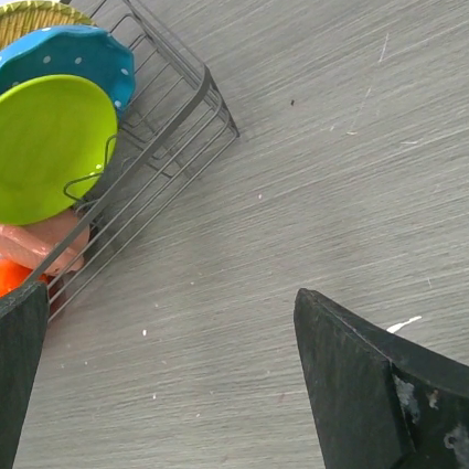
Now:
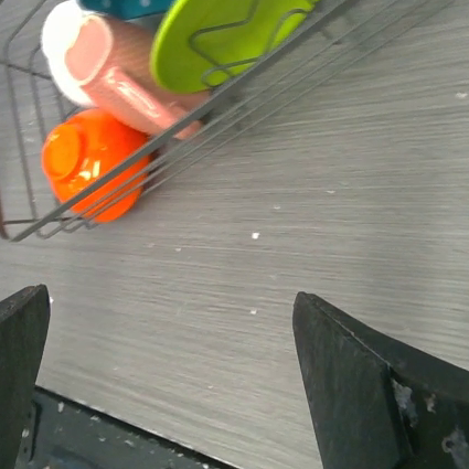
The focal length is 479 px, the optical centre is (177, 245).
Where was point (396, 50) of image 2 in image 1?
[213, 176]
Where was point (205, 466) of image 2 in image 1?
out of view
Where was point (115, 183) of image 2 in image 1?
hidden
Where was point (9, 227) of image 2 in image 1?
out of view
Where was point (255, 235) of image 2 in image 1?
[144, 332]
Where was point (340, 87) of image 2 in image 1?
[183, 208]
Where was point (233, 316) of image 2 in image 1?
[139, 406]
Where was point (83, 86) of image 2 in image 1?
out of view
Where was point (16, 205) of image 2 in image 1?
out of view
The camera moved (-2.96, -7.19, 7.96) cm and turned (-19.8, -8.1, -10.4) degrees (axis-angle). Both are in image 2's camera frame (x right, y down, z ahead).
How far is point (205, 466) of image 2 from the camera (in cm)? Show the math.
In image 1: out of view, so can't triangulate
Estimated depth ≈ 40.6 cm
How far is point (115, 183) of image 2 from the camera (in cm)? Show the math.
In image 1: hidden, so can't triangulate
Estimated depth ≈ 41.8 cm
